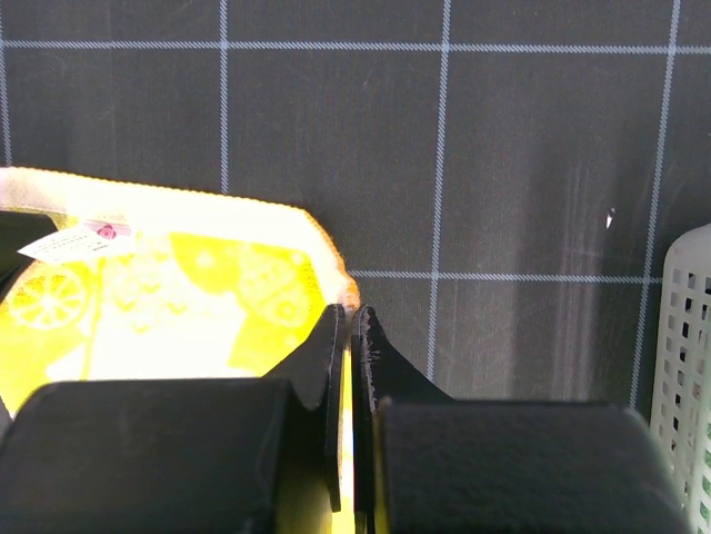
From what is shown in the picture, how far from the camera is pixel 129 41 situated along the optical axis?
0.672 ft

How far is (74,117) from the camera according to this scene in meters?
0.21

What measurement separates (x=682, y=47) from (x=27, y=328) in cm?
34.2

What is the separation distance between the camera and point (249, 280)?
0.700 feet

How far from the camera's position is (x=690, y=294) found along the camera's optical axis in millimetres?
176

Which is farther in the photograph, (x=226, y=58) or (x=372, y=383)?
(x=226, y=58)

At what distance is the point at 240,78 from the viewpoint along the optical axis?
0.675 feet

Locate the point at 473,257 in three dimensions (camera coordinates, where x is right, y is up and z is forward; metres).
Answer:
(0.057, 0.004, 0.213)

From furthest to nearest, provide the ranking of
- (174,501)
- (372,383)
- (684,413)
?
(684,413)
(372,383)
(174,501)

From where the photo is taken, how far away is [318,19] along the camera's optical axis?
20.1 cm

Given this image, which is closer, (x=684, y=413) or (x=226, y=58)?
(x=684, y=413)

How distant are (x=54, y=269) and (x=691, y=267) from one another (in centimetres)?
28.8

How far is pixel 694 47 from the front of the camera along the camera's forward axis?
198mm

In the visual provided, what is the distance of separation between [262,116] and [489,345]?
0.519 feet

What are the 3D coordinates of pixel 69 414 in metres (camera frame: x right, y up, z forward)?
(-0.022, -0.011, 0.032)

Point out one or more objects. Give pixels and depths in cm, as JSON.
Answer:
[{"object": "yellow towel", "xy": [189, 289], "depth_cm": 21.5}, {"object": "basket wall", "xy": [689, 367], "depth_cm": 17.5}]

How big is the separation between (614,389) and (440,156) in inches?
5.82

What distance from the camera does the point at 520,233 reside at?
21.1cm
